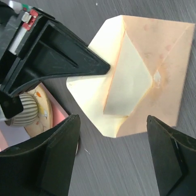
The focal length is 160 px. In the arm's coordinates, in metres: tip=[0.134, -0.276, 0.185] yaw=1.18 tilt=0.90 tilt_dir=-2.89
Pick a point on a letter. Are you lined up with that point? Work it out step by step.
Letter: at (128, 81)
Where the gripper would land if lowered vertically: (155, 100)
Error right in the image ≈ -0.020 m
Error up in the image ≈ 0.028 m
Image right, in the arm's axes = (cos(yaw), sin(yaw)) = (cos(1.18), sin(1.18)) = (0.381, 0.925)
Image up, in the arm's axes = (-sin(yaw), cos(yaw)) = (-0.925, 0.381)
Move = error right × image right + error up × image up = -0.020 × (0.381, 0.925) + 0.028 × (-0.925, 0.381) = (-0.034, -0.008) m
Goal = tip + move = (0.134, -0.276) + (-0.034, -0.008) = (0.100, -0.284) m
Length of the move = √((-0.034)² + (-0.008)²) = 0.035 m
Lined up (within 0.02 m)? 0.035 ≥ 0.02, so no
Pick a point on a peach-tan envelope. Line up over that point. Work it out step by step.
Peach-tan envelope: at (165, 53)
Where the gripper would land if lowered vertically: (155, 100)
Error right in the image ≈ 0.008 m
Error up in the image ≈ 0.064 m
Image right, in the arm's axes = (cos(yaw), sin(yaw)) = (cos(1.18), sin(1.18)) = (0.381, 0.925)
Image up, in the arm's axes = (-sin(yaw), cos(yaw)) = (-0.925, 0.381)
Move = error right × image right + error up × image up = 0.008 × (0.381, 0.925) + 0.064 × (-0.925, 0.381) = (-0.056, 0.032) m
Goal = tip + move = (0.134, -0.276) + (-0.056, 0.032) = (0.078, -0.244) m
Length of the move = √((-0.056)² + 0.032²) = 0.064 m
Already lined up (within 0.02 m)? 0.064 ≥ 0.02, so no
